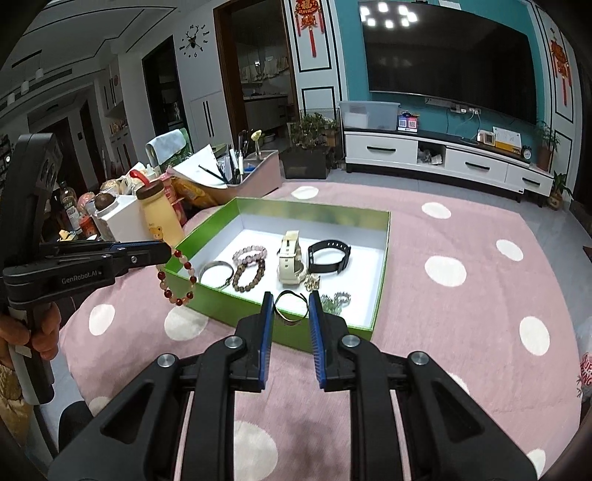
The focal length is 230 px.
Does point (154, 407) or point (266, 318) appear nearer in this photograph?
point (154, 407)

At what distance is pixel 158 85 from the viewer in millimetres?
2741

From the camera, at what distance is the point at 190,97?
2.397 metres

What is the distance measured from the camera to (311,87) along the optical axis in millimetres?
1819

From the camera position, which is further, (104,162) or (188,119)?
(104,162)

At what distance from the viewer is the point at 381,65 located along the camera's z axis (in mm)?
1408

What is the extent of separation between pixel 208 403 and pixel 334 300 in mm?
248

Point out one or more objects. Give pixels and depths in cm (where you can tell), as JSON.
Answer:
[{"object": "green box", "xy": [236, 300], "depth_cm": 21.7}, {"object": "thin bangle", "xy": [291, 307]}, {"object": "bead bracelet", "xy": [177, 275]}]

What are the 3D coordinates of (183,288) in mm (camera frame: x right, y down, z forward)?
(-140, 61, 263)

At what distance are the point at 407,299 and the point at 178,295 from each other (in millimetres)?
318

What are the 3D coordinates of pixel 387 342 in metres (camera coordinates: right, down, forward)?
(0.109, 0.116, 0.226)

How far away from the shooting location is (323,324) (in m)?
0.089

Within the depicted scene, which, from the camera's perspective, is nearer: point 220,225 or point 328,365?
point 328,365

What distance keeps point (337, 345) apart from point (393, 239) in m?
0.343

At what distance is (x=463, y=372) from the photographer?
0.547 feet

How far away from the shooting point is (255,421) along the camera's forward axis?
16.9 cm

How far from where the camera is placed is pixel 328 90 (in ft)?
5.824

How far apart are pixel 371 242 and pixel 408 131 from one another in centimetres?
166.7
